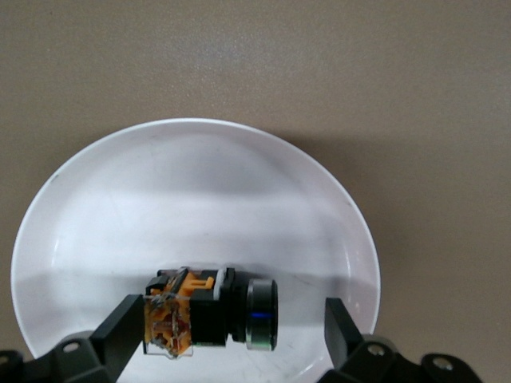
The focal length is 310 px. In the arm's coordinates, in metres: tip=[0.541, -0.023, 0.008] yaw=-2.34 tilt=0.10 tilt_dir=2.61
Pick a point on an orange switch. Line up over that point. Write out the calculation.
Orange switch: pixel (209, 309)
Where the gripper would land: (237, 305)
Gap right in the image: about -0.012 m
Gap up in the image: about 0.009 m
Image right, in the arm's axes = (cos(yaw), sin(yaw)) = (cos(-2.34), sin(-2.34)) = (-0.696, -0.718)
Image up, in the arm's axes = (-sin(yaw), cos(yaw)) = (0.718, -0.696)
Move = gap right * image right + gap up * image up = -0.012 * (-0.696, -0.718) + 0.009 * (0.718, -0.696) = (0.015, 0.002) m
New position = tip + move = (0.541, -0.023) + (0.015, 0.002) = (0.556, -0.021) m
Distance to move = sqrt(0.015^2 + 0.002^2) = 0.015 m
Already lined up (within 0.02 m)? 0.015 < 0.02, so yes
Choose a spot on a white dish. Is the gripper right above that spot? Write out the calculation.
White dish: pixel (192, 200)
Where the gripper would land: (237, 305)
Gap right in the image: about -0.022 m
Gap up in the image: about 0.056 m
Image right, in the arm's axes = (cos(yaw), sin(yaw)) = (cos(-2.34), sin(-2.34)) = (-0.696, -0.718)
Image up, in the arm's axes = (-sin(yaw), cos(yaw)) = (0.718, -0.696)
Move = gap right * image right + gap up * image up = -0.022 * (-0.696, -0.718) + 0.056 * (0.718, -0.696) = (0.056, -0.023) m
New position = tip + move = (0.541, -0.023) + (0.056, -0.023) = (0.597, -0.046) m
Distance to move = sqrt(0.056^2 + (-0.023)^2) = 0.061 m
Lined up (within 0.02 m)? 0.061 >= 0.02, so no
